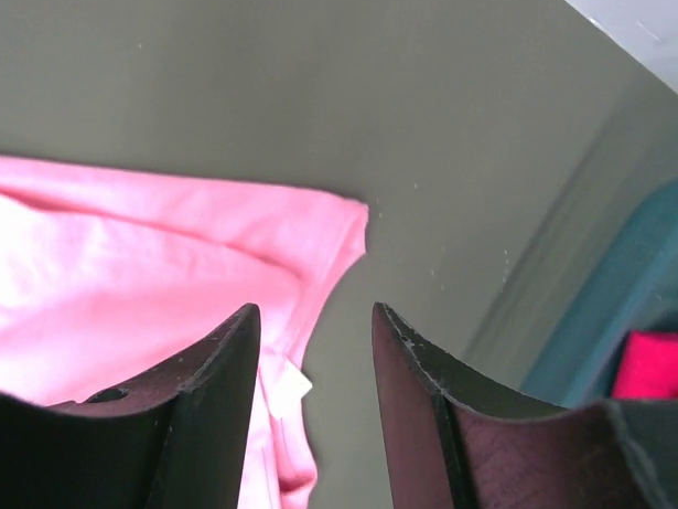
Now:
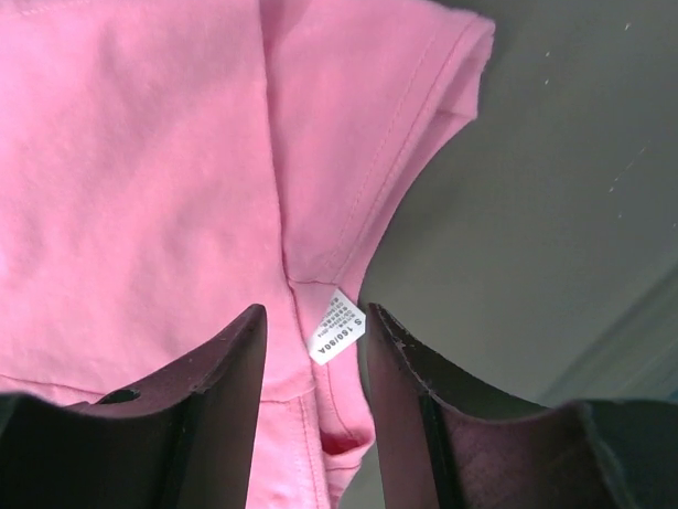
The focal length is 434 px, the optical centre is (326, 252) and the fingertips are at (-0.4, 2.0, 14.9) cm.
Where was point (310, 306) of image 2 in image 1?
[268, 369]
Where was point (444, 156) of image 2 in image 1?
[348, 274]
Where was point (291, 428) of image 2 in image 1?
[256, 471]
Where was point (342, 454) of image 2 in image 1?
[293, 493]
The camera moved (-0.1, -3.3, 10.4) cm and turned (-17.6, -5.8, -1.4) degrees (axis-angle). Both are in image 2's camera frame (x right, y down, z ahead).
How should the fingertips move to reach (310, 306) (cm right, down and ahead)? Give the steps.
Match in image 1: (268, 369)
Lens distortion: small
Corrected for the turn = (268, 369) rotated by (17.6, 5.8, 1.4) degrees = (313, 232)
Parallax in y = 232 - 306 = -74 px
Pixels from centre = 232 - 252 = -20 px
Depth = (focal length * move down - pixels from centre * move ahead) / parallax = (434 * (-3.3) - (-20) * 10.4) / (-74) = (-1432.2 - (-208)) / (-74) = -1224.2 / (-74) = 16.5 cm
Right of the camera = (x - centre x) * depth / focal length = (310 - 326) * 16.5 / 434 = -0.6 cm
Down from the camera = (y - centre y) * depth / focal length = (306 - 252) * 16.5 / 434 = 2.1 cm
From the fingertips = (right, down, depth) - fingertips = (-0.6, 2.1, 16.5) - (-0.4, 2.0, 14.9) = (-0.2, 0.1, 1.6) cm
Would closing now pinch that exact spot? maybe
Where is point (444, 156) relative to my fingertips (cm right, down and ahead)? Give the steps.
Match in image 1: (348, 274)
Lens distortion: small
Corrected for the turn = (348, 274) rotated by (17.6, 5.8, 1.4) degrees = (395, 139)
Parallax in x = 395 - 444 = -49 px
Pixels from centre = 395 - 326 = 69 px
Depth = (focal length * move right - pixels from centre * move ahead) / parallax = (434 * (-0.1) - 69 * 10.4) / (-49) = (-43.4 - 717.6) / (-49) = -761 / (-49) = 15.5 cm
Right of the camera = (x - centre x) * depth / focal length = (444 - 326) * 15.5 / 434 = 4.2 cm
Down from the camera = (y - centre y) * depth / focal length = (156 - 252) * 15.5 / 434 = -3.4 cm
From the fingertips = (right, down, depth) - fingertips = (4.2, -3.4, 15.5) - (-0.4, 2.0, 14.9) = (4.6, -5.4, 0.6) cm
Would closing now pinch that exact spot? no
